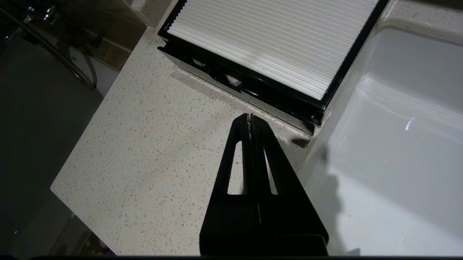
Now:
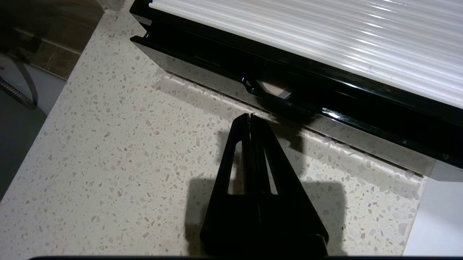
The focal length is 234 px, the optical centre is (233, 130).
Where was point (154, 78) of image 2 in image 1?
[171, 70]
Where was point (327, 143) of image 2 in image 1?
[263, 113]
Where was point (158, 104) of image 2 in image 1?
[172, 85]
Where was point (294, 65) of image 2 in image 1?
[229, 65]
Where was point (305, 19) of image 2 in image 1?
[238, 43]
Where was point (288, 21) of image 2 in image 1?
[230, 43]
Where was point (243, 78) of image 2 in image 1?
[209, 71]
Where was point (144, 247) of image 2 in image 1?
[155, 166]
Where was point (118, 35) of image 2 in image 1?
[153, 42]
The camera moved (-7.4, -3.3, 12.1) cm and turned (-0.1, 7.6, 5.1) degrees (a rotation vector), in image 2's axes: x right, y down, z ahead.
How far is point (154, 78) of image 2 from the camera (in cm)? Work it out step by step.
In image 1: (171, 70)
Lens distortion: small
With the camera's turn undone = (171, 70) rotated by (0.1, -7.6, -5.1) degrees = (131, 74)
Disparity in x = 131 − 154 = -23 px
Pixels from centre = 131 − 233 = -102 px
Depth = (focal length × move right − pixels from centre × move ahead) ÷ disparity = (234 × (-7.4) − (-102) × 12.1) ÷ (-23) = (-1731.6 − (-1234.2)) ÷ (-23) = -497.4 ÷ (-23) = 21.6 cm
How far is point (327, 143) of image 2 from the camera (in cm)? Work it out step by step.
In image 1: (263, 113)
Lens distortion: small
With the camera's turn undone = (263, 113) rotated by (0.1, -7.6, -5.1) degrees = (230, 112)
Disparity in x = 230 − 327 = -97 px
Pixels from centre = 230 − 233 = -3 px
Depth = (focal length × move right − pixels from centre × move ahead) ÷ disparity = (234 × (-7.4) − (-3) × 12.1) ÷ (-97) = (-1731.6 − (-36.3)) ÷ (-97) = -1695.3 ÷ (-97) = 17.5 cm
